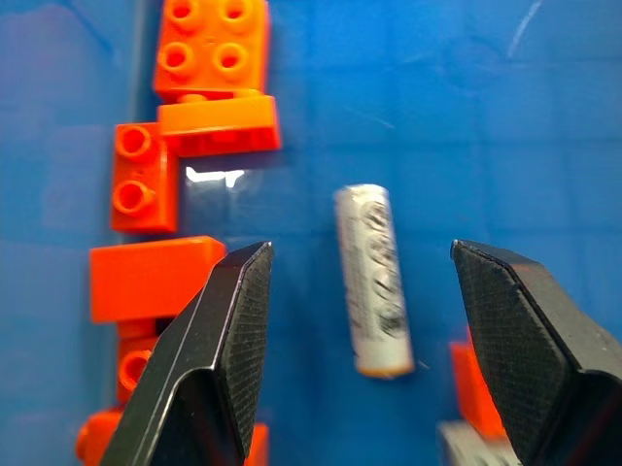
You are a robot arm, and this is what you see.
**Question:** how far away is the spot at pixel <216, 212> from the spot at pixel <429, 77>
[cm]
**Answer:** 9.0 centimeters.

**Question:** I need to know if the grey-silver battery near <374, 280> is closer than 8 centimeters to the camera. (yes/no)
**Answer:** No.

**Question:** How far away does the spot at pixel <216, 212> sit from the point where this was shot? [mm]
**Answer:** 128 millimeters.

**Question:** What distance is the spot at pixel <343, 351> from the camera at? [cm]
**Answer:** 11.7 centimeters.

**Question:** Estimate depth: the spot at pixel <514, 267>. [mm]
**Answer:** 76 millimeters.

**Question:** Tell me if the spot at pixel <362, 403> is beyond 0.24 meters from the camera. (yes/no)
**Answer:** No.

